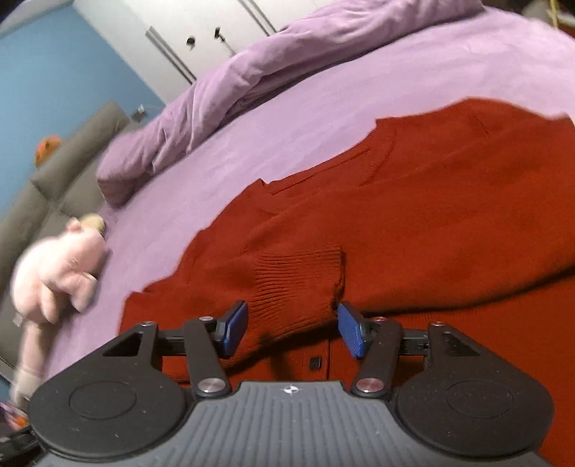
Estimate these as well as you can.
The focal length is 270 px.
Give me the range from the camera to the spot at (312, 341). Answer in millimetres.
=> It's 157 millimetres away.
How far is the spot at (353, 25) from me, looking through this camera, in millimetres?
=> Its depth is about 480 millimetres.
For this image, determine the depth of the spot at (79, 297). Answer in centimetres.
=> The camera is 52.5 centimetres from the spot at (79, 297).
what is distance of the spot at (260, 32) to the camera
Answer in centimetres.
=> The spot at (260, 32) sits about 149.9 centimetres away.
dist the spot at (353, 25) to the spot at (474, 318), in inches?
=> Approximately 27.0 inches.
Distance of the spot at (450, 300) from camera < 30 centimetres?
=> yep
